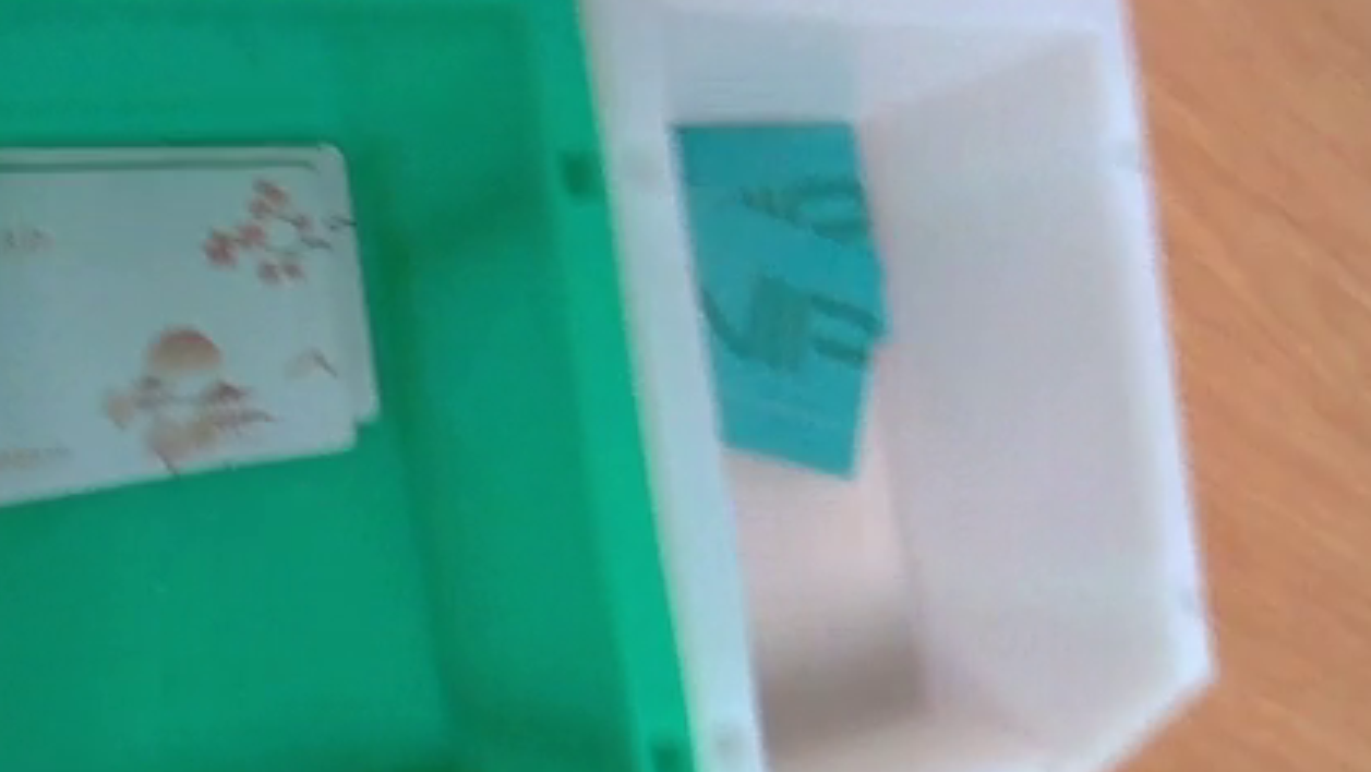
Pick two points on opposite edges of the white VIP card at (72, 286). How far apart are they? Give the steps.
True size ≈ 5.9 cm
Endpoints: (50, 151), (106, 487)
Size in pixels = √((106 − 50)² + (487 − 151)²) = 341 px
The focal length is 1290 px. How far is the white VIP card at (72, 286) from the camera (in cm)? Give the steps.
Distance from the camera = focal length × true size ÷ size in pixels = 1290 × 5.9 ÷ 341 = 22.3 cm
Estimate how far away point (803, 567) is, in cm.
29.7
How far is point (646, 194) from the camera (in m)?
0.194
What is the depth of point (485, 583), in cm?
23.2
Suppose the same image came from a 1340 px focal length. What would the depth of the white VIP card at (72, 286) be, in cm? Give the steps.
Distance from the camera = focal length × true size ÷ size in pixels = 1340 × 5.9 ÷ 341 = 23.2 cm
